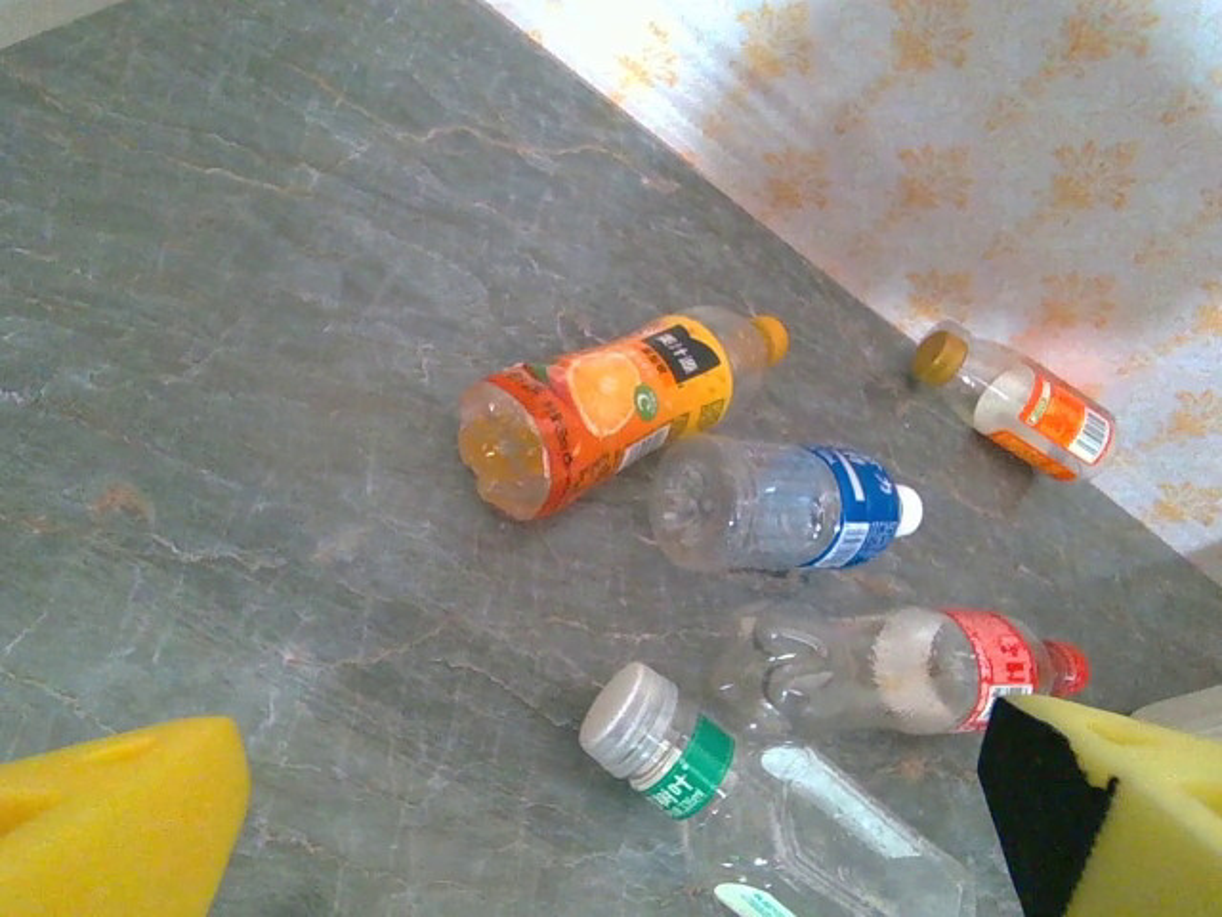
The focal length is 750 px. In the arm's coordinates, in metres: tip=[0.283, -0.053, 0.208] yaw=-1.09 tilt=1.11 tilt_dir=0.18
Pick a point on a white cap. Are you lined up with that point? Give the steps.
White cap: at (625, 726)
Where the gripper would land, going straight down: (295, 862)
Error right in the image ≈ 0.098 m
Error up in the image ≈ 0.045 m
Image right, in the arm's axes = (cos(yaw), sin(yaw)) = (cos(-1.09), sin(-1.09)) = (0.462, -0.887)
Image up, in the arm's axes = (-sin(yaw), cos(yaw)) = (0.887, 0.462)
Move = error right × image right + error up × image up = 0.098 × (0.462, -0.887) + 0.045 × (0.887, 0.462) = (0.085, -0.066) m
Target = tip + move = (0.283, -0.053) + (0.085, -0.066) = (0.368, -0.119) m
Distance to move = √(0.085² + (-0.066)²) = 0.108 m
Lined up (within 0.02 m)? 0.108 ≥ 0.02, so no
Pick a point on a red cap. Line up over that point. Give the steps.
Red cap: at (1072, 667)
Where the gripper would land, going straight down: (295, 862)
Error right in the image ≈ 0.385 m
Error up in the image ≈ 0.108 m
Image right, in the arm's axes = (cos(yaw), sin(yaw)) = (cos(-1.09), sin(-1.09)) = (0.462, -0.887)
Image up, in the arm's axes = (-sin(yaw), cos(yaw)) = (0.887, 0.462)
Move = error right × image right + error up × image up = 0.385 × (0.462, -0.887) + 0.108 × (0.887, 0.462) = (0.274, -0.292) m
Target = tip + move = (0.283, -0.053) + (0.274, -0.292) = (0.557, -0.345) m
Distance to move = √(0.274² + (-0.292)²) = 0.400 m
Lined up already (within 0.02 m)? 0.400 ≥ 0.02, so no
